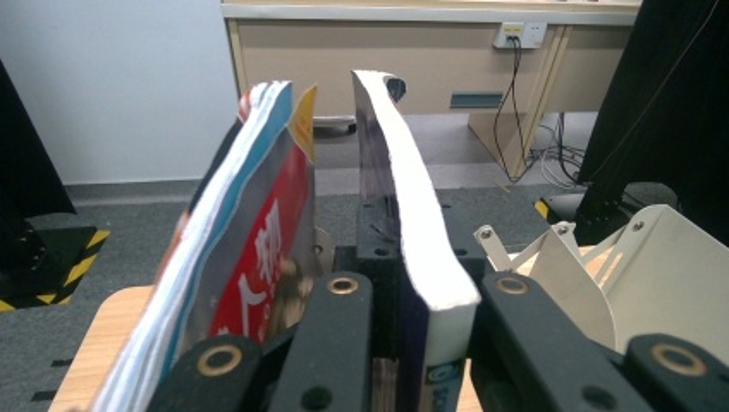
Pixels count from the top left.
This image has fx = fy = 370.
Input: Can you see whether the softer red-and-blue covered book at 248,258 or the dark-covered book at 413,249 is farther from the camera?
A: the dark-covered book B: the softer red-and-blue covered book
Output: B: the softer red-and-blue covered book
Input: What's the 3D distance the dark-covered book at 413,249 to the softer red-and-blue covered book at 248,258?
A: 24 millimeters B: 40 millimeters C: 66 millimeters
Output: C: 66 millimeters
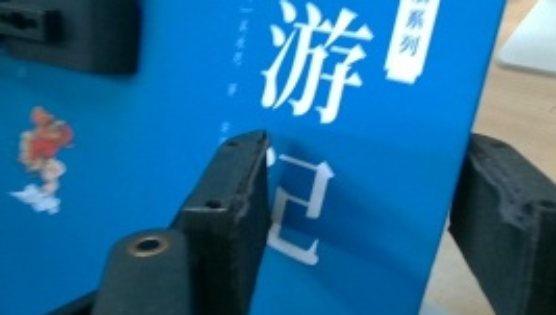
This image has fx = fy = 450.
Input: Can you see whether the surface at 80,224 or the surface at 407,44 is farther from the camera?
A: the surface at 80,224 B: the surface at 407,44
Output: A: the surface at 80,224
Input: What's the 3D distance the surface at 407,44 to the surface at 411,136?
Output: 18 millimeters
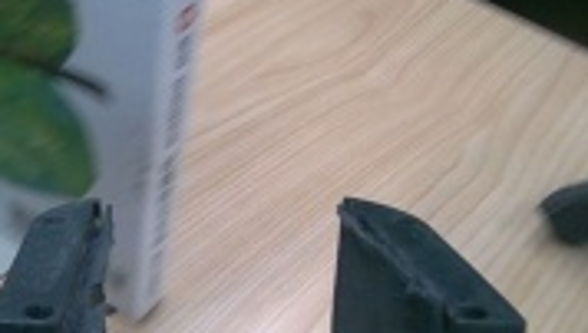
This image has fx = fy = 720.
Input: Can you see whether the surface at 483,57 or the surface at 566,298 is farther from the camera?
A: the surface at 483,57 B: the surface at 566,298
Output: A: the surface at 483,57
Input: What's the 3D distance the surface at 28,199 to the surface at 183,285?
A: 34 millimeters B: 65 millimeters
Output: B: 65 millimeters
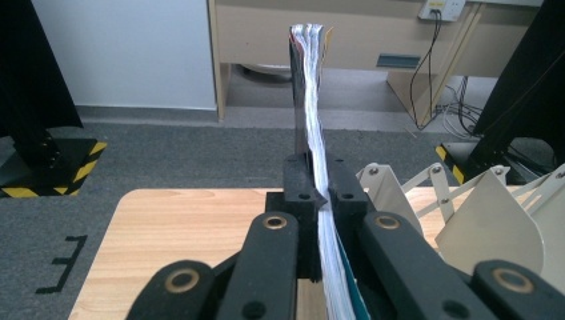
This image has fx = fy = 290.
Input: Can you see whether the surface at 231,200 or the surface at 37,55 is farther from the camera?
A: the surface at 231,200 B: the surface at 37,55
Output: B: the surface at 37,55
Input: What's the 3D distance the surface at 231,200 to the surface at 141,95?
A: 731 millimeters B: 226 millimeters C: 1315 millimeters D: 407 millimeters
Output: C: 1315 millimeters
